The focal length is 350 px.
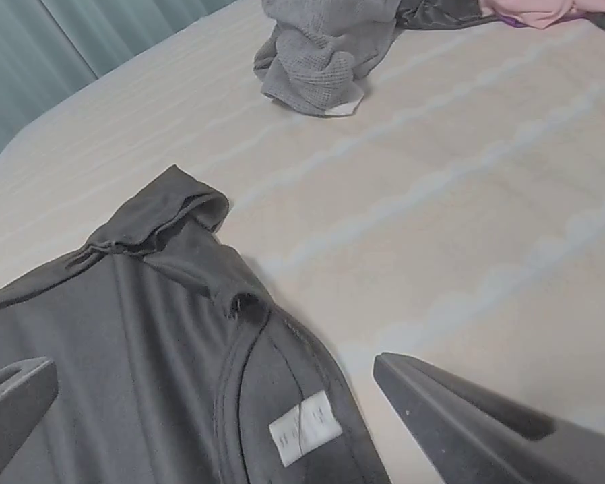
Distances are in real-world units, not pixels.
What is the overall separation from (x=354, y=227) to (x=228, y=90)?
12.50 inches

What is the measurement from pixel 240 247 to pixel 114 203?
19.4 cm

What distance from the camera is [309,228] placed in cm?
23.4

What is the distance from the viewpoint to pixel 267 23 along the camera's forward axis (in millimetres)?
597

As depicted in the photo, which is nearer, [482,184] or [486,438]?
[486,438]

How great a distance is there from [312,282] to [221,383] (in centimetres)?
7.5

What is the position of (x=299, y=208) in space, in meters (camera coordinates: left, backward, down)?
(0.002, -0.249, -0.023)

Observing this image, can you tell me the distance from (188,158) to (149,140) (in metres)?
0.12

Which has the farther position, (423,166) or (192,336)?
(423,166)

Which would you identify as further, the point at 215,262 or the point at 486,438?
the point at 215,262

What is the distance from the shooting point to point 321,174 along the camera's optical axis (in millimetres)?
263

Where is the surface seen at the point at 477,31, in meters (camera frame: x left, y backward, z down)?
(-0.194, -0.319, -0.206)

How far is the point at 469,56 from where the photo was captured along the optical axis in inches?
11.72

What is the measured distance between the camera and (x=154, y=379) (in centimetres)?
18.1

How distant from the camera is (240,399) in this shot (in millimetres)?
171

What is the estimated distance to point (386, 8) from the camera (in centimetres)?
34.4

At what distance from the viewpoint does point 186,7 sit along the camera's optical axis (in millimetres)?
1170

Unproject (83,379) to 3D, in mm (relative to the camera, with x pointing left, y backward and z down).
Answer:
(142, -201, 99)

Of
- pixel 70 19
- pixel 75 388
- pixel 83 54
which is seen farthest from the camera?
pixel 83 54

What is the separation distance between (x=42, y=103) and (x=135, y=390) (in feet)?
5.77

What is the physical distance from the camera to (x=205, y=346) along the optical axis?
0.19m

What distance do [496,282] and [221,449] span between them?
6.04 inches

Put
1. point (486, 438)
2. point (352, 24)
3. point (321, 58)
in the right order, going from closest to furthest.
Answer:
point (486, 438), point (321, 58), point (352, 24)
